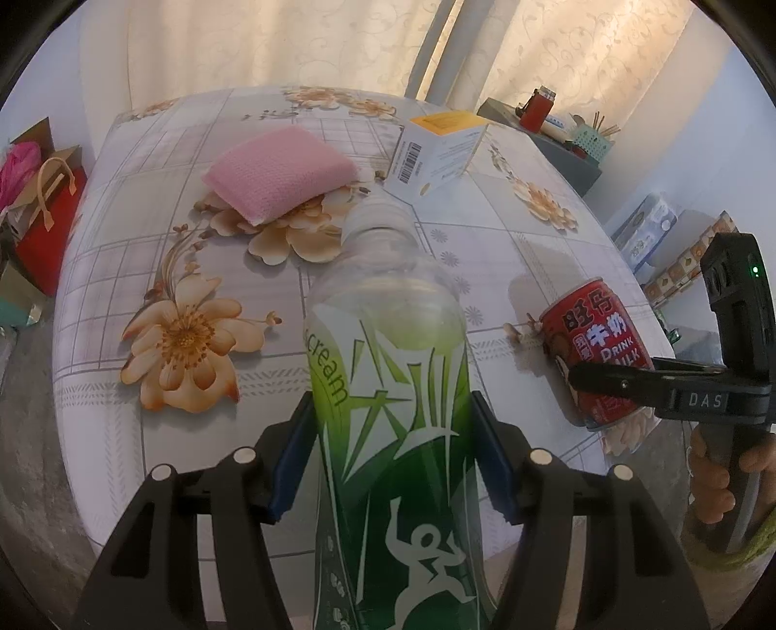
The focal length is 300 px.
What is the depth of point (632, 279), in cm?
31.7
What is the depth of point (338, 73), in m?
0.673
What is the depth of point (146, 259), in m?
0.147
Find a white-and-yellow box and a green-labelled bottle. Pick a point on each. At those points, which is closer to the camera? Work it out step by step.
White-and-yellow box: pixel (439, 150), depth ≈ 19.5 cm
Green-labelled bottle: pixel (388, 369), depth ≈ 8.6 cm
Depths: 8.6 < 19.5
Closer: green-labelled bottle
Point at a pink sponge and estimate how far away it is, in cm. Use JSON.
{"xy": [279, 177], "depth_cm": 17.4}
